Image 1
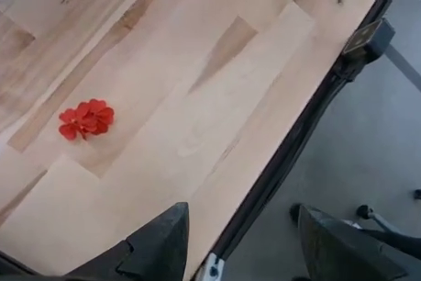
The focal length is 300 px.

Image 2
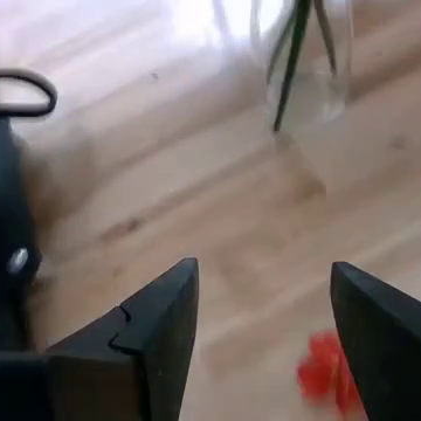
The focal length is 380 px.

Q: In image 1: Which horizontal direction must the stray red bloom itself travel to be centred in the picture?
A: Right
